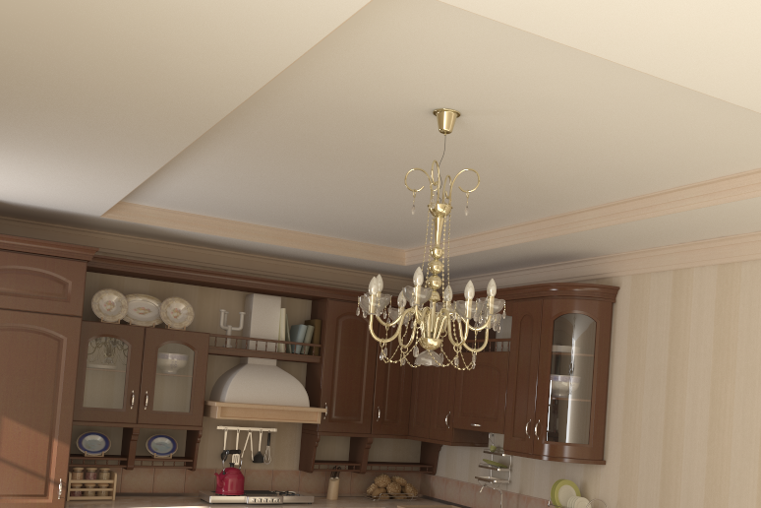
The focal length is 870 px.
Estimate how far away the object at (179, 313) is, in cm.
559.9
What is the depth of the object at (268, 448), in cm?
608.5
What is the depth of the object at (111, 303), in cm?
538.6
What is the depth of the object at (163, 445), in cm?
560.5
